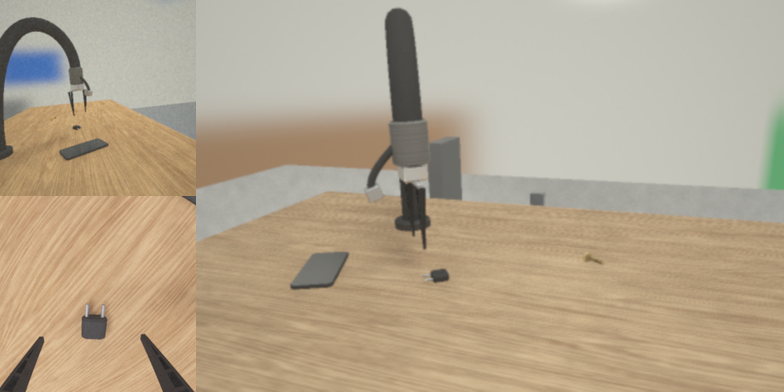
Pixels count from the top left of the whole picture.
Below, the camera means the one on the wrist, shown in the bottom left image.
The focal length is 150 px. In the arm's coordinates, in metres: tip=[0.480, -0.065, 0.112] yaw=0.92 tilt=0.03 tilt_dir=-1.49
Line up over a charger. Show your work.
Charger: at (93, 324)
Going straight down, the gripper lands at: (92, 299)
Offset right in the image: about 0.001 m
Offset up in the image: about -0.027 m
Image right, in the arm's axes = (cos(yaw), sin(yaw)) = (cos(0.92), sin(0.92)) = (0.606, 0.796)
Image up, in the arm's axes = (-sin(yaw), cos(yaw)) = (-0.796, 0.606)
Move = offset right * image right + offset up * image up = 0.001 * (0.606, 0.796) + (-0.027) * (-0.796, 0.606) = (0.022, -0.016) m
New position = tip + move = (0.480, -0.065) + (0.022, -0.016) = (0.502, -0.081) m
Distance to move = sqrt(0.022^2 + (-0.016)^2) = 0.027 m
Lined up already (within 0.02 m)? 0.027 >= 0.02, so no
